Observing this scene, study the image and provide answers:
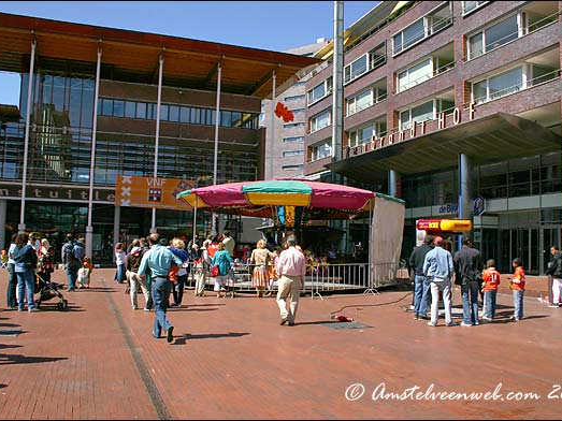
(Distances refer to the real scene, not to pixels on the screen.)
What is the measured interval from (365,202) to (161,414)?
11.6m

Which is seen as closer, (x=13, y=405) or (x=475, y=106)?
(x=13, y=405)

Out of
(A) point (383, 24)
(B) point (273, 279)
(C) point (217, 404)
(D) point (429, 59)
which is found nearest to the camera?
(C) point (217, 404)

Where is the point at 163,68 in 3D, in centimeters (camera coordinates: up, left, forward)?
(1020, 839, 3719)

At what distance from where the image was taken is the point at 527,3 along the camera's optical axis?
427 centimetres

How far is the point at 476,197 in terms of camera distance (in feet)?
92.3

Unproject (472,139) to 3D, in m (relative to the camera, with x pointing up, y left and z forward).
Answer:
(3.33, -8.91, 23.91)

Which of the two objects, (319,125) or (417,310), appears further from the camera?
(319,125)

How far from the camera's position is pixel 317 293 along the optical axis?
1510cm

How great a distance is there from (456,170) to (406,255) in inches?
306

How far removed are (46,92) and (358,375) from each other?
36.4 meters

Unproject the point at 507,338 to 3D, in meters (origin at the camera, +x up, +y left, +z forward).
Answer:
(-2.21, -3.91, 8.84)

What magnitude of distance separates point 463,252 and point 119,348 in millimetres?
7062

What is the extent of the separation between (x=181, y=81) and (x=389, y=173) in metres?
17.8

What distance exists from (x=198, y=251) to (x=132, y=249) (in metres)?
6.65

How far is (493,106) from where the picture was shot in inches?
659

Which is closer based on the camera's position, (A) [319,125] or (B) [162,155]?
(B) [162,155]

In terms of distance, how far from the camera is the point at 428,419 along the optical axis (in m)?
4.86

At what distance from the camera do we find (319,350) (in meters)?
7.85

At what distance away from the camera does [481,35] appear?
7946mm

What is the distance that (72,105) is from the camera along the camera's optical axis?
36.9 metres

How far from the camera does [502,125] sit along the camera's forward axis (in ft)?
65.9

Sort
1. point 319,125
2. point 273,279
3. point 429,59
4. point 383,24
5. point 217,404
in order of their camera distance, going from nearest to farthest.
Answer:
point 217,404 → point 273,279 → point 429,59 → point 383,24 → point 319,125
